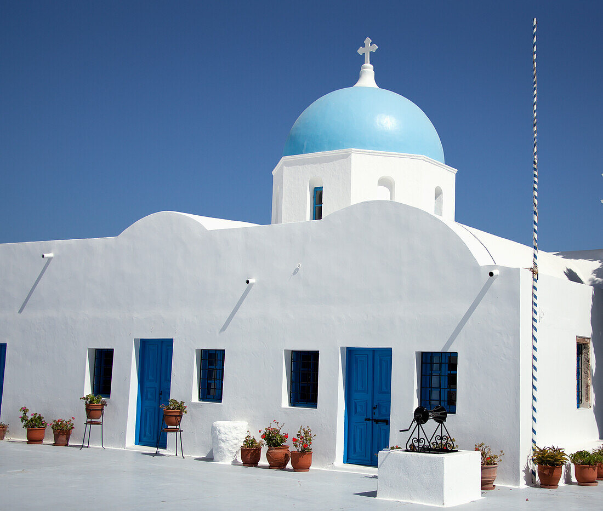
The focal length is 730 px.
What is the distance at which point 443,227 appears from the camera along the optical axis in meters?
11.7

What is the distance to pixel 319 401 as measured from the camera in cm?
1252

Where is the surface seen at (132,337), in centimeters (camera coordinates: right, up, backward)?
(-349, -170, -1511)

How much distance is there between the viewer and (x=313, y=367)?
13.0m

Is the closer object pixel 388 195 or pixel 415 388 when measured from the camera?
pixel 415 388

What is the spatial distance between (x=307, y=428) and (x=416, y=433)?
1.91 meters

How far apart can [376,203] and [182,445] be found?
5.93 meters

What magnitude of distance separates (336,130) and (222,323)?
15.7 feet

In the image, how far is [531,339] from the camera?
11172 mm

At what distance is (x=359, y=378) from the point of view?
40.8 feet

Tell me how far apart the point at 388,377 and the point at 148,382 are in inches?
215

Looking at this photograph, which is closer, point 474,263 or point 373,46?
point 474,263

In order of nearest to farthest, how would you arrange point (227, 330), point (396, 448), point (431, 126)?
point (396, 448), point (227, 330), point (431, 126)

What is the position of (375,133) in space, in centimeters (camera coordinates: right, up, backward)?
(155, 255, -1530)

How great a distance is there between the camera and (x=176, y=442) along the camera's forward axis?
1386 centimetres

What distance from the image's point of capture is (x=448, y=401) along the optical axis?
37.9 ft

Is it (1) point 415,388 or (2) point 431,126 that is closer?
(1) point 415,388

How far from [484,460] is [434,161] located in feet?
23.1

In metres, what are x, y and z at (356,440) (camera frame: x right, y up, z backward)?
(0.92, -3.12, -12.34)

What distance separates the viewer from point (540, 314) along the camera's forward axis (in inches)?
456

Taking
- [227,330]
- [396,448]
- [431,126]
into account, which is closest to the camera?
[396,448]

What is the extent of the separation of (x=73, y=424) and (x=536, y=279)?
9985 millimetres

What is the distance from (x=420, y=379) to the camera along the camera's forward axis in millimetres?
11836
